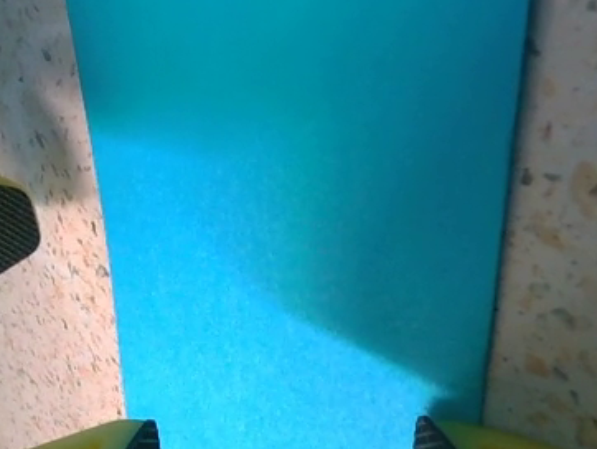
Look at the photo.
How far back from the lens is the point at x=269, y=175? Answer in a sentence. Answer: The point at x=269, y=175 sits 4 inches from the camera.
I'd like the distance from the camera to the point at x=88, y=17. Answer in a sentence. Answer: The estimated depth of the point at x=88, y=17 from the camera is 5 inches.
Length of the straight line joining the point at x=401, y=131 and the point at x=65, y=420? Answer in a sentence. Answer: The real-world distance between the point at x=401, y=131 and the point at x=65, y=420 is approximately 8 inches.
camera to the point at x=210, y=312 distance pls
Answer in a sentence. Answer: Relative to the camera, the point at x=210, y=312 sits at a depth of 5 inches.
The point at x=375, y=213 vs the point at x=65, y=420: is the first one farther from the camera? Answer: nope
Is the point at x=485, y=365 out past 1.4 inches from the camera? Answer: yep
